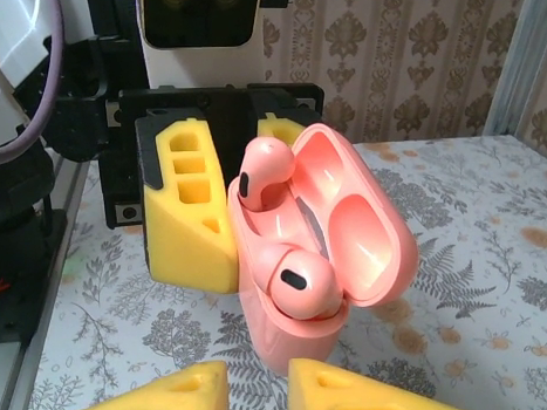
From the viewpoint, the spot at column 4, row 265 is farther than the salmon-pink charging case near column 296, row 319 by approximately thirty-one centimetres.
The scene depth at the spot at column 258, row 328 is twelve centimetres.
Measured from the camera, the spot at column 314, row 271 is eleven centimetres away.
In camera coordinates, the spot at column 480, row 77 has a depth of eighty-two centimetres.
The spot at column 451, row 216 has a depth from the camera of fifty-nine centimetres.
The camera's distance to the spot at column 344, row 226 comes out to twelve centimetres.
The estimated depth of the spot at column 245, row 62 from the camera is twenty centimetres.
